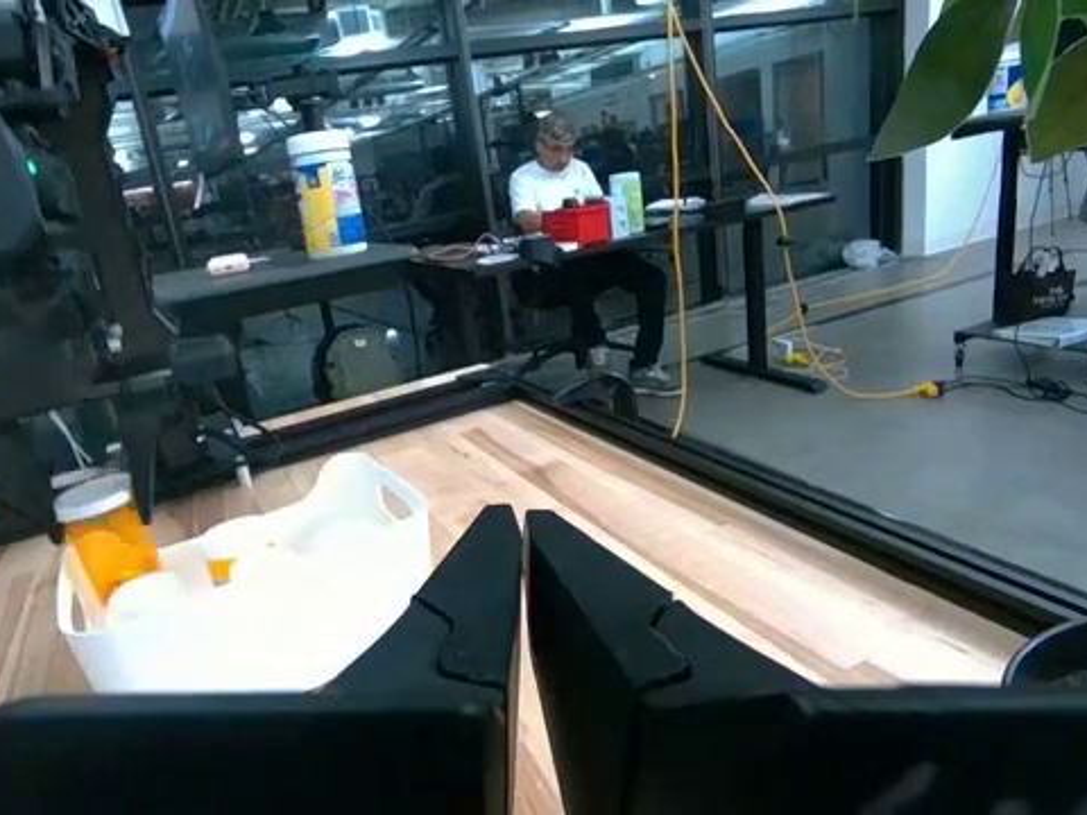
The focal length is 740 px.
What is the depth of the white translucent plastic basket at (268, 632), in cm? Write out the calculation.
True size ≈ 18.2 cm
Edge pixels: (84, 671), (425, 530)
Size in pixels = sqrt((425 - 84)^2 + (671 - 530)^2) = 369 px
Depth = focal length * true size / size in pixels = 740 * 18.2 / 369 = 36.5 cm
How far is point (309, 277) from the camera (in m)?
1.212
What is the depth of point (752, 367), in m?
3.171
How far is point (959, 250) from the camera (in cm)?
433.7
